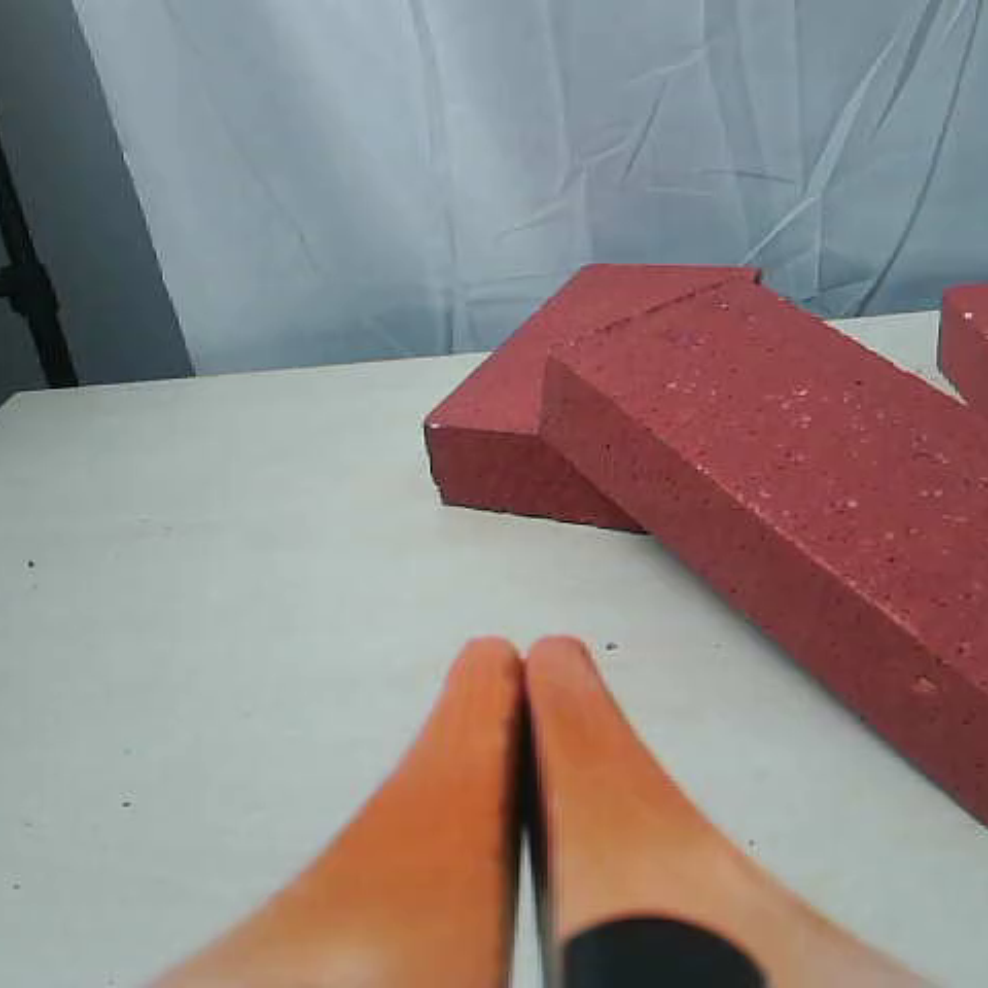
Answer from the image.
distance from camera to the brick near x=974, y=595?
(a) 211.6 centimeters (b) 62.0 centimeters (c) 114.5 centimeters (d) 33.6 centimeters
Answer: (d) 33.6 centimeters
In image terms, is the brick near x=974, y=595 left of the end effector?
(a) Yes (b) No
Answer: (b) No
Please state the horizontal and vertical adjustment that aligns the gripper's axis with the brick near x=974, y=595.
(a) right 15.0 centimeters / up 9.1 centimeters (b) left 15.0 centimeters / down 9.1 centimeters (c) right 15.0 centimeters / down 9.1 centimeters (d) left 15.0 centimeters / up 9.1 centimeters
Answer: (c) right 15.0 centimeters / down 9.1 centimeters
